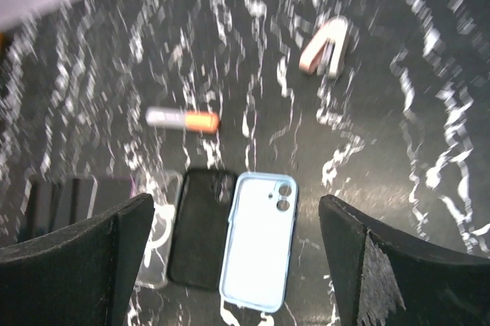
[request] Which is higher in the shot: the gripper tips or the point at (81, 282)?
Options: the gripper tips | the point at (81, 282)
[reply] the gripper tips
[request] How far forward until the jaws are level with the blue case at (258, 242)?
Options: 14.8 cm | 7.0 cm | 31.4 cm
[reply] 7.0 cm
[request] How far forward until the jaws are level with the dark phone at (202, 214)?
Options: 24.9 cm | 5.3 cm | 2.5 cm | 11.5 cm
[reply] 11.5 cm
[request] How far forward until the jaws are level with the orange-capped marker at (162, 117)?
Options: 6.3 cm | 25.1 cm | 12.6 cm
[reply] 25.1 cm
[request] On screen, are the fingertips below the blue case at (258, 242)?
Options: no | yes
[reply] no
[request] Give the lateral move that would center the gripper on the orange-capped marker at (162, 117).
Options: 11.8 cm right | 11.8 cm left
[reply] 11.8 cm left
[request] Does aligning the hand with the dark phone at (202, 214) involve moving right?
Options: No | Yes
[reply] No
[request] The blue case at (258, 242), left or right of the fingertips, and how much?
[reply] 1.9 cm right
